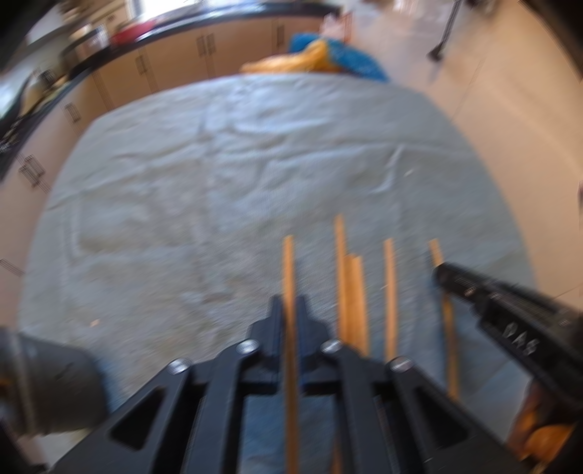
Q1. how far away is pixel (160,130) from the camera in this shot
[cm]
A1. 23.4 centimeters

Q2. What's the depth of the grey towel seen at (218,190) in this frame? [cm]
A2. 18.9 centimeters

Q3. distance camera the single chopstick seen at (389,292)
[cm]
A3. 15.5 centimeters

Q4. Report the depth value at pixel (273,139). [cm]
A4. 22.2 centimeters

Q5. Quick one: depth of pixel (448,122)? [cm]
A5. 28.4 centimeters

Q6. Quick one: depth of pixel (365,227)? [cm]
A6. 17.9 centimeters

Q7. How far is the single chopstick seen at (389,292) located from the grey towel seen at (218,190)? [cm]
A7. 16.7 centimeters

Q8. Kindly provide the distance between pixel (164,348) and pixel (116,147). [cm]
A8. 28.1 centimeters

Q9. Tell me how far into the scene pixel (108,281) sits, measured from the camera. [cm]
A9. 14.7 centimeters

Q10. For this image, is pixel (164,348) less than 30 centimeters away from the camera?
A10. yes

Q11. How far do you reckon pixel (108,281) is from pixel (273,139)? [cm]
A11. 21.6 centimeters

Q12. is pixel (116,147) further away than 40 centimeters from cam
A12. no

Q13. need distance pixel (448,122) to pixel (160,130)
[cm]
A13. 46.5 centimeters

